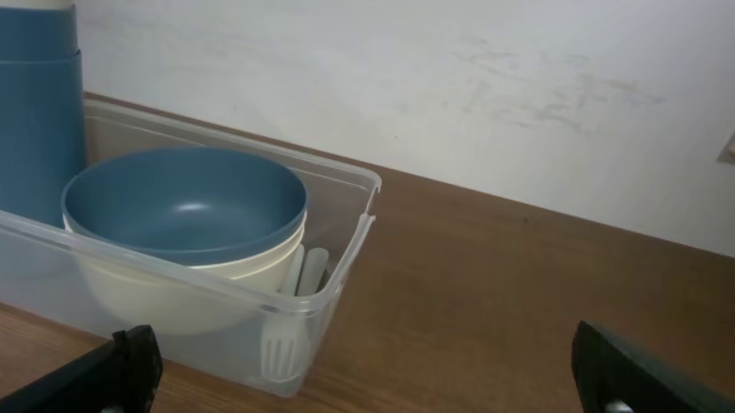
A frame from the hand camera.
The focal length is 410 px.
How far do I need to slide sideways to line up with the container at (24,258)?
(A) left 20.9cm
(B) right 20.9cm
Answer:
A
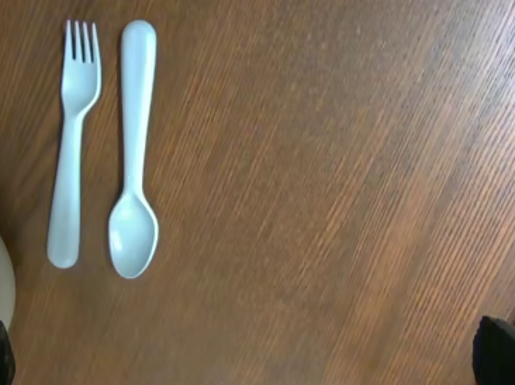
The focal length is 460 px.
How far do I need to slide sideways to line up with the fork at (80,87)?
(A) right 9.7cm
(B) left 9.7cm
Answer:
B
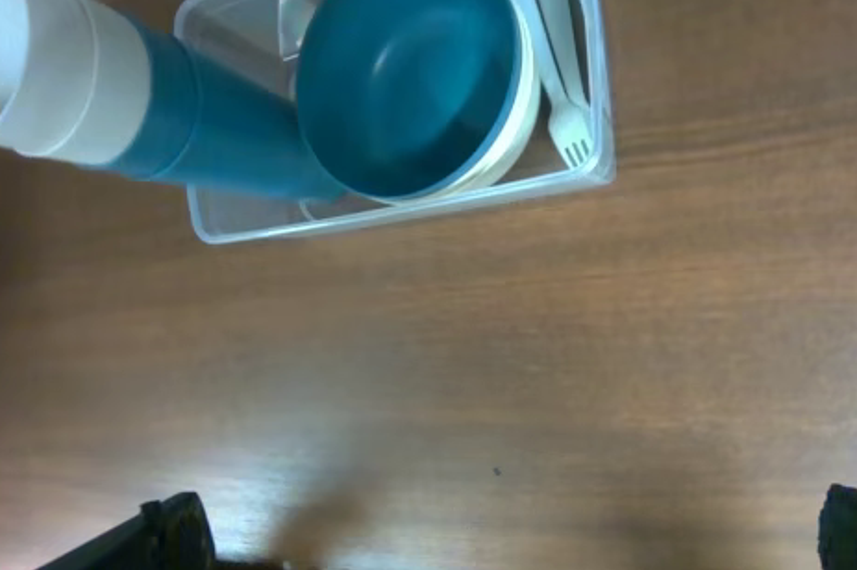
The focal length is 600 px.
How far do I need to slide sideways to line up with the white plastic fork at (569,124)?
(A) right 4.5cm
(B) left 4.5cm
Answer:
A
